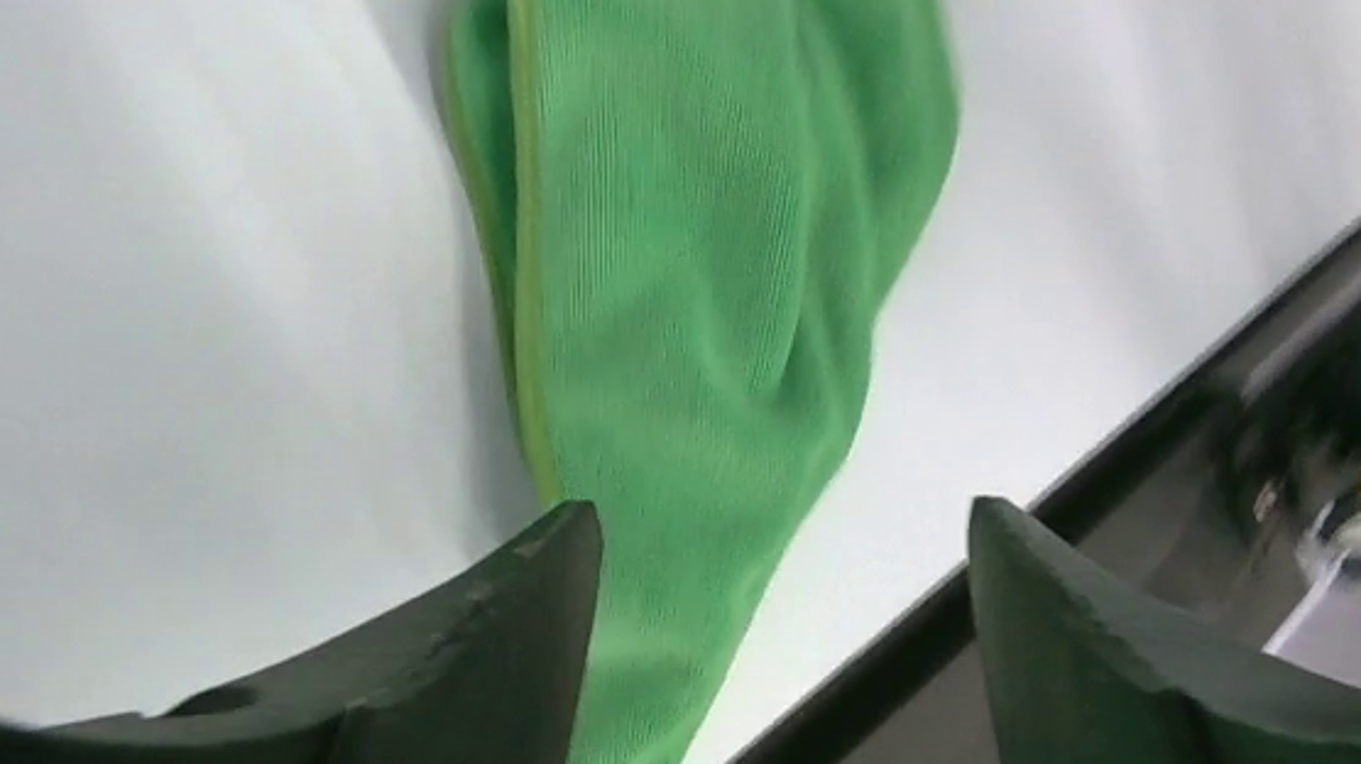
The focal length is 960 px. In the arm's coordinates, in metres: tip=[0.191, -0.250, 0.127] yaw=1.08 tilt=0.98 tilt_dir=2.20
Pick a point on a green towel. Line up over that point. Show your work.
Green towel: pixel (703, 101)
Going straight down, the gripper lands at: (533, 464)
Offset right in the picture ≈ 0.052 m
Offset up in the picture ≈ 0.102 m
Picture right, in the arm's axes = (cos(yaw), sin(yaw)) = (cos(1.08), sin(1.08)) = (0.471, 0.882)
Picture up, in the arm's axes = (-sin(yaw), cos(yaw)) = (-0.882, 0.471)
Move = offset right · picture right + offset up · picture up = 0.052 · (0.471, 0.882) + 0.102 · (-0.882, 0.471) = (-0.065, 0.094) m
Target = tip + move = (0.191, -0.250) + (-0.065, 0.094) = (0.126, -0.156) m
Length of the move = √((-0.065)² + 0.094²) = 0.114 m
Lined up already (within 0.02 m)? 0.114 ≥ 0.02, so no
